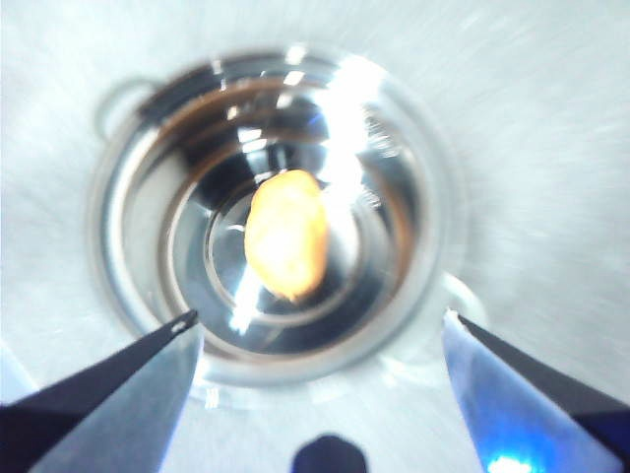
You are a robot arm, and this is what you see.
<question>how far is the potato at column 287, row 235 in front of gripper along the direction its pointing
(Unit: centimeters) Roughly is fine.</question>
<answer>Roughly 17 centimeters.</answer>
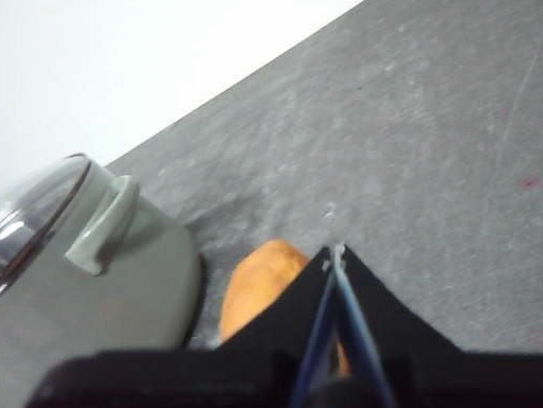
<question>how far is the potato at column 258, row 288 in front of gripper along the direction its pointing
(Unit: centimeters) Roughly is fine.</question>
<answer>Roughly 11 centimeters.</answer>
